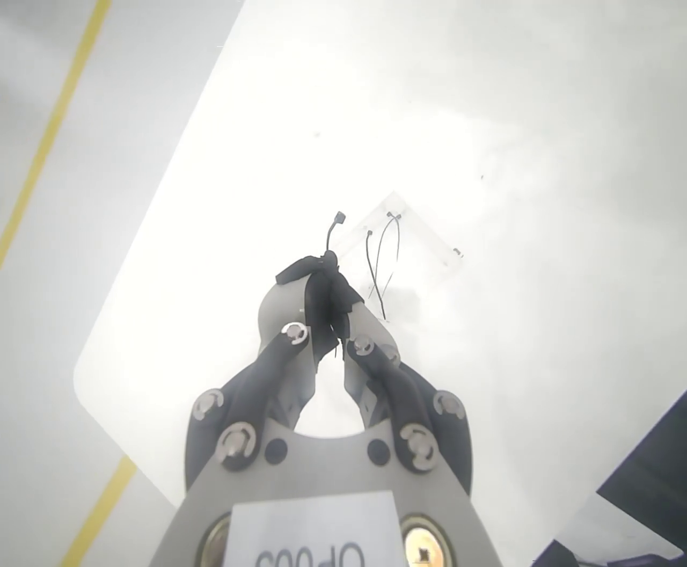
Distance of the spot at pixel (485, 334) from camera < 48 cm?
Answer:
yes
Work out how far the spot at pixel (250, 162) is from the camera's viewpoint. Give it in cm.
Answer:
31.3 cm
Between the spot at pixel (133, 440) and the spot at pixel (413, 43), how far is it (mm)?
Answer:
639 mm
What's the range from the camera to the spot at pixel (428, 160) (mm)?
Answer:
255 mm
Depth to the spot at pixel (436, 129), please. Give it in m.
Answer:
0.254 m
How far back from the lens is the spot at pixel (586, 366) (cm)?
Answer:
21.7 cm
